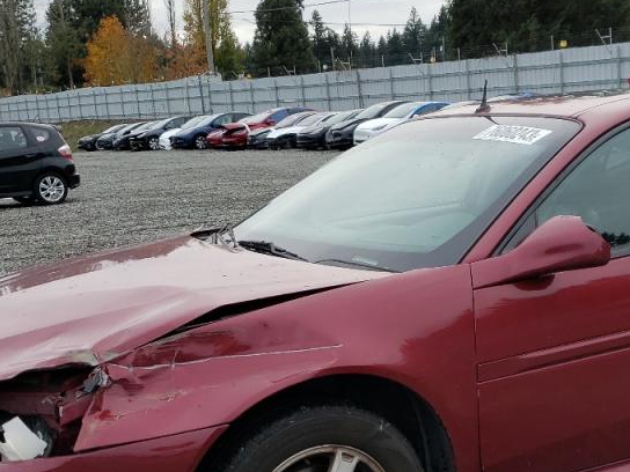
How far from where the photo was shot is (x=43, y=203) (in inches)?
853

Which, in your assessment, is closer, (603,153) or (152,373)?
(152,373)

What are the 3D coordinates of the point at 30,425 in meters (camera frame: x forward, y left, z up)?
(3.21, 0.75, -0.50)

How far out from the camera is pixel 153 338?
325cm

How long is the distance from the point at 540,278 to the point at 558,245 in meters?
0.13

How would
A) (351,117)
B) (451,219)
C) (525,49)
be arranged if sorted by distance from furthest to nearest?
1. (525,49)
2. (351,117)
3. (451,219)

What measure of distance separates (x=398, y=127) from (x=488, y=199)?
3.71ft

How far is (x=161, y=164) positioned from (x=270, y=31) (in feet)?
158

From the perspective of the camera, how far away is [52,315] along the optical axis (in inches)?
142

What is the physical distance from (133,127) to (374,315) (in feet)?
154

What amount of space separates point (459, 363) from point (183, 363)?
0.83 meters

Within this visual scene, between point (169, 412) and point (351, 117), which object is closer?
point (169, 412)

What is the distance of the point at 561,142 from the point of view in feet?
12.9

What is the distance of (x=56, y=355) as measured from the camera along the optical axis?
10.7 ft

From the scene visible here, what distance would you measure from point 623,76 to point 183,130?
54.2ft

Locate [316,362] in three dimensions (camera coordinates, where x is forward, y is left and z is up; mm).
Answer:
(3278, -5, -351)

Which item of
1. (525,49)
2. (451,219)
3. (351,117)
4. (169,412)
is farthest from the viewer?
(525,49)

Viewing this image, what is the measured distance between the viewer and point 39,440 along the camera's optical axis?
3.15 meters

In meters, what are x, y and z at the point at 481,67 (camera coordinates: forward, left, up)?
(43.98, -6.15, 6.20)

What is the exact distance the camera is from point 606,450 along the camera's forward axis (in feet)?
12.3

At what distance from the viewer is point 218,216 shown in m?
17.0

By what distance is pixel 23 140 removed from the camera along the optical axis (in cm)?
2131

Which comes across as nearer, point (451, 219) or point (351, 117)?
point (451, 219)
